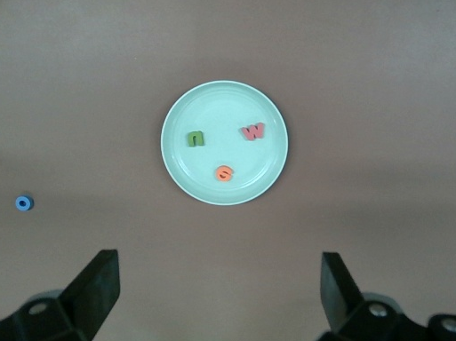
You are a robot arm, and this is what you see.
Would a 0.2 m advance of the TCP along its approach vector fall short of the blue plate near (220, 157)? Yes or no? yes
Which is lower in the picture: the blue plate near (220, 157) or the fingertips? In the picture, the fingertips appear lower than the blue plate near (220, 157).
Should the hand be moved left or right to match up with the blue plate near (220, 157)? The blue plate near (220, 157)? left.
